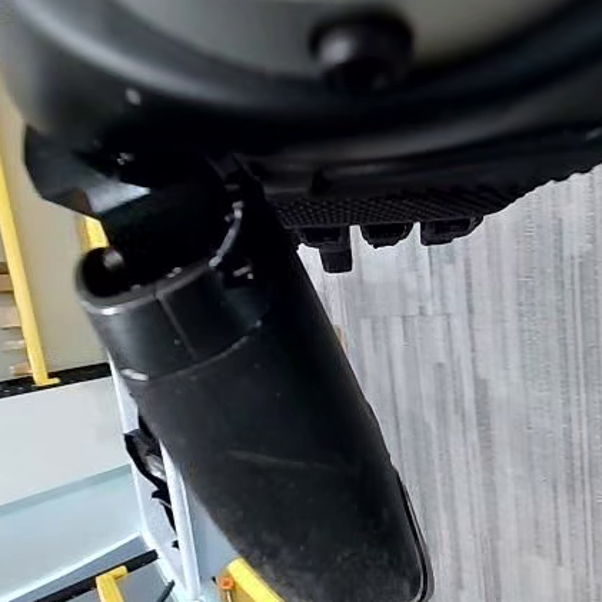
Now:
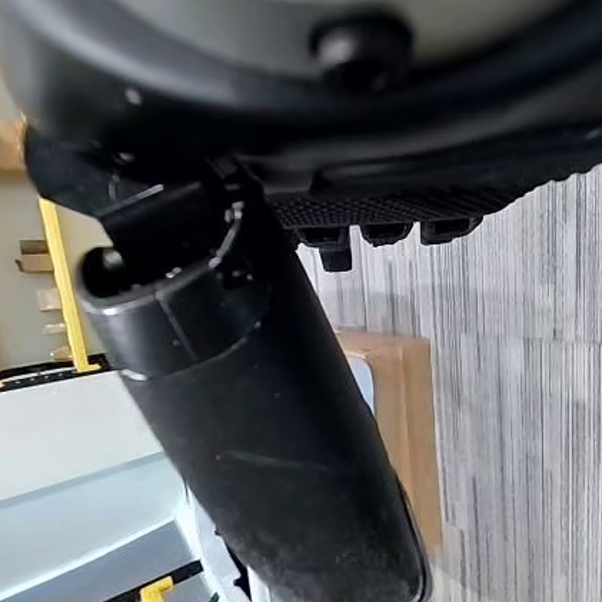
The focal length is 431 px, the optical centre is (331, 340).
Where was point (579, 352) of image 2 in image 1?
[436, 319]
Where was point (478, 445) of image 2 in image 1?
[379, 410]
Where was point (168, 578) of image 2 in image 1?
[122, 567]
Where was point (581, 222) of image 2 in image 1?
hidden
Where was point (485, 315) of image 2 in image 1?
[374, 298]
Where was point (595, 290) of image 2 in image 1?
[441, 268]
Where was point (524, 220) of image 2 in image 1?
hidden
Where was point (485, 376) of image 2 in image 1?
[379, 350]
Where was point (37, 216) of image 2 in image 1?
out of view
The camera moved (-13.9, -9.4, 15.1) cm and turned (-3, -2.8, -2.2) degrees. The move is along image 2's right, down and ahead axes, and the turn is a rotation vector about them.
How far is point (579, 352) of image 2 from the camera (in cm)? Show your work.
Match in image 1: (436, 319)
Lens distortion: small
With the camera's turn undone = (436, 319) rotated by (3, 2.8, 2.2) degrees = (460, 300)
Disparity in x = 460 - 579 = -119 px
Pixels from centre = 460 - 331 = 129 px
Depth = (focal length * move right - pixels from centre * move ahead) / disparity = (431 * (-13.9) - 129 * 15.1) / (-119) = (-5990.9 - 1947.9) / (-119) = -7938.8 / (-119) = 66.7 cm
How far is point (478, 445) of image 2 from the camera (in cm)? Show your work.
Match in image 1: (379, 410)
Lens distortion: small
With the camera's turn undone = (379, 410) rotated by (3, 2.8, 2.2) degrees = (398, 390)
Disparity in x = 398 - 478 = -80 px
Pixels from centre = 398 - 331 = 67 px
Depth = (focal length * move right - pixels from centre * move ahead) / disparity = (431 * (-13.9) - 67 * 15.1) / (-80) = (-5990.9 - 1011.7) / (-80) = -7002.6 / (-80) = 87.5 cm
